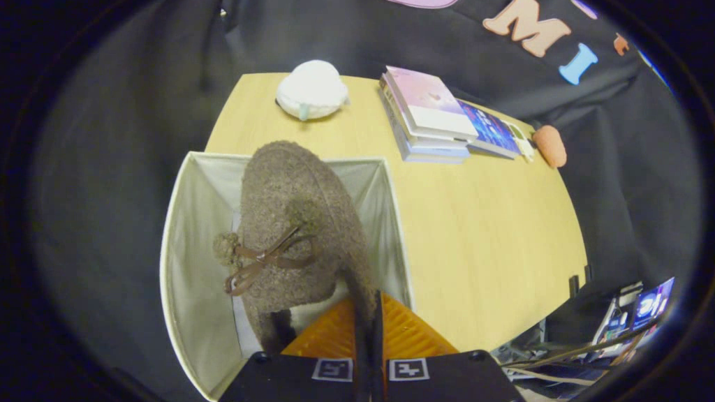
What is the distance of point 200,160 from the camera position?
189mm

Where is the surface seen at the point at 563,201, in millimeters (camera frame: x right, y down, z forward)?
(761, -13, 595)

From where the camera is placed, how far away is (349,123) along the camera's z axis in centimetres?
46.9

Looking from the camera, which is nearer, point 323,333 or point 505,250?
point 323,333

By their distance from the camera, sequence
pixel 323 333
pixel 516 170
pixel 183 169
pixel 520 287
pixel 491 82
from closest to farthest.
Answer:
pixel 323 333 < pixel 183 169 < pixel 520 287 < pixel 516 170 < pixel 491 82

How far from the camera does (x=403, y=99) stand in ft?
1.365

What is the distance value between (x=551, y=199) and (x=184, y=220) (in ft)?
2.983

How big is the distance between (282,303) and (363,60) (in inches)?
31.42

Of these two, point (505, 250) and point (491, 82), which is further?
point (491, 82)

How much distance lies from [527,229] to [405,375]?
1.907 ft

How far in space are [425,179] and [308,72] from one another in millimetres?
348

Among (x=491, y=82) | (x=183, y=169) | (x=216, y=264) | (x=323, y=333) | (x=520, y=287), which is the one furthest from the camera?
(x=491, y=82)

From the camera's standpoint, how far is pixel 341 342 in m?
0.082

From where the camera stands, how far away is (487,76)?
664 mm

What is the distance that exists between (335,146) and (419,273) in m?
0.304

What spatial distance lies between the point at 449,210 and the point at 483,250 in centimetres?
11.7

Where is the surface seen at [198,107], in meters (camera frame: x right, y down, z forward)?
(-0.505, -0.346, 0.534)

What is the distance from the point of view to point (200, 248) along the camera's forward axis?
0.199 meters

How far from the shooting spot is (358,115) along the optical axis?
0.491 m

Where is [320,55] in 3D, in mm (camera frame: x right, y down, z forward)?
(-129, -539, 589)

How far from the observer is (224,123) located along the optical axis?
0.395 meters

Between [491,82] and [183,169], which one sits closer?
[183,169]

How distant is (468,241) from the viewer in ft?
1.305
